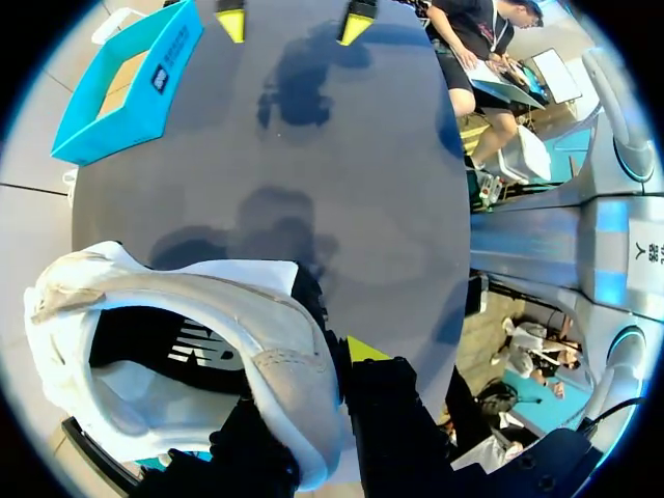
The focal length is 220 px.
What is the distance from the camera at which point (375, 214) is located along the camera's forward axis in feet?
1.222

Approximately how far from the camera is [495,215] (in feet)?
2.047

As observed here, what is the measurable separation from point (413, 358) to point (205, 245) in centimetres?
46.3

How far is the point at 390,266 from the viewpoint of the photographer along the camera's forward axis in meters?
0.384

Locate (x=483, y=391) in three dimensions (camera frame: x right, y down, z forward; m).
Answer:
(1.592, 1.425, 1.511)

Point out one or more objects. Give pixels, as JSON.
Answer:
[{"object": "shoe", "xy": [208, 301]}]

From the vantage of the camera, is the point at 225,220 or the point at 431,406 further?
the point at 431,406

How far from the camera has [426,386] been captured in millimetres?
428

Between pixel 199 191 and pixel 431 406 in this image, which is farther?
pixel 431 406

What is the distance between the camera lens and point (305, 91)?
1.091 feet

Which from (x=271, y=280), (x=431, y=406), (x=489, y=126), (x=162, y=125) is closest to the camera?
(x=271, y=280)

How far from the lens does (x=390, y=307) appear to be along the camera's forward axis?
15.38 inches

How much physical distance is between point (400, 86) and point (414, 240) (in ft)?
1.137

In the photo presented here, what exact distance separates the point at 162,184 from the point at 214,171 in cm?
11.1

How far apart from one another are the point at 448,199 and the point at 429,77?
33.2 centimetres

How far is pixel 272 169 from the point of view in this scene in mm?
336

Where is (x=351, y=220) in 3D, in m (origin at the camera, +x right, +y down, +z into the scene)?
(0.035, -0.056, 0.366)

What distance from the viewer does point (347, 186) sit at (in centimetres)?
36.0
